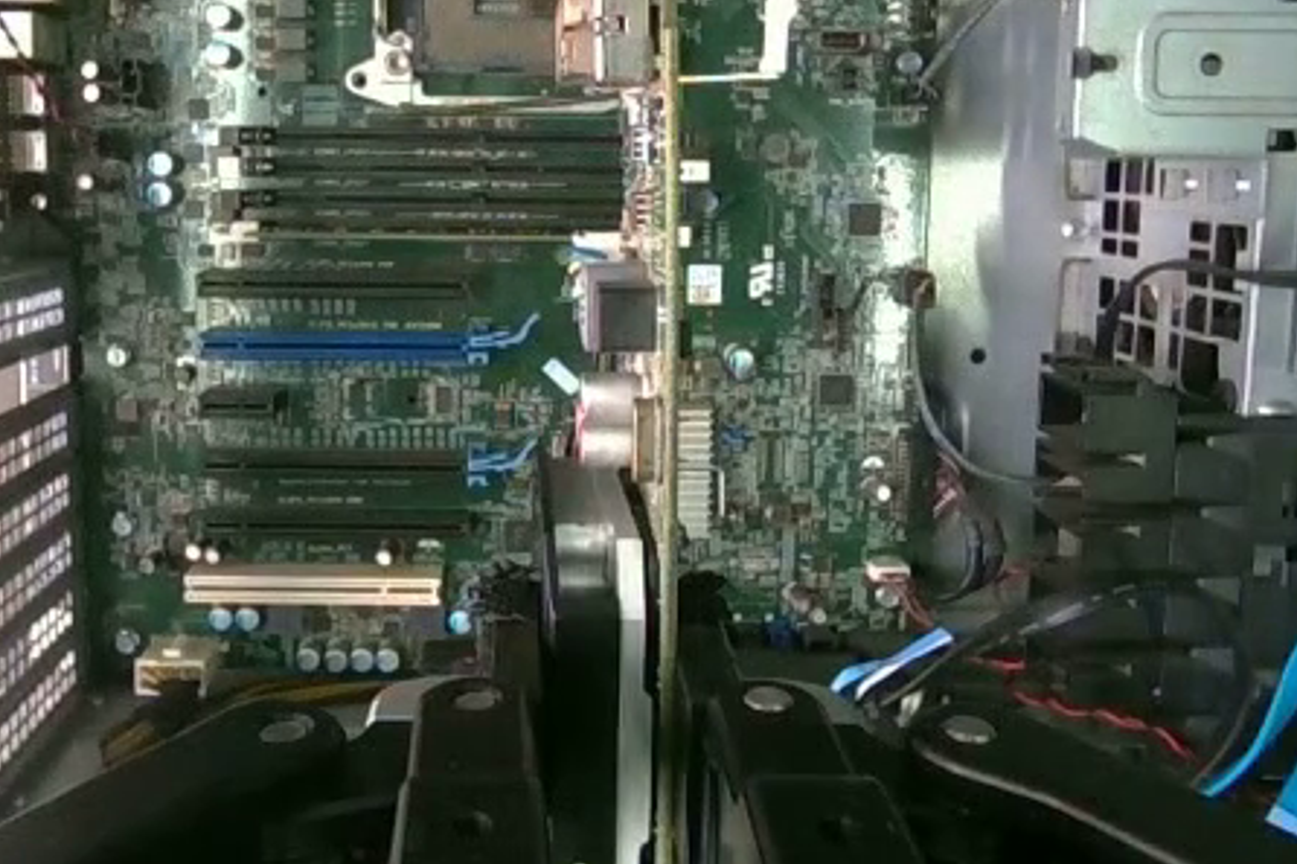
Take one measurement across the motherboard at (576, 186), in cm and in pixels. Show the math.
Physical size ~ 28.6 cm
Endpoints: (67, 200), (922, 177)
Size in the image = sqrt((922 - 67)**2 + (200 - 177)**2) = 855 px
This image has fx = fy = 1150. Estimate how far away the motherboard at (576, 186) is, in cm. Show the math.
Distance = focal length * physical size / size in the image = 1150 * 28.6 / 855 = 38.5 cm
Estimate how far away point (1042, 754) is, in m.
0.097
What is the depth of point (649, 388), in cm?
14.5
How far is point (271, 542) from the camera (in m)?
0.392
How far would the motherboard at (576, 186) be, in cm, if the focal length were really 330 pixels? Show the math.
Distance = focal length * physical size / size in the image = 330 * 28.6 / 855 = 11.0 cm
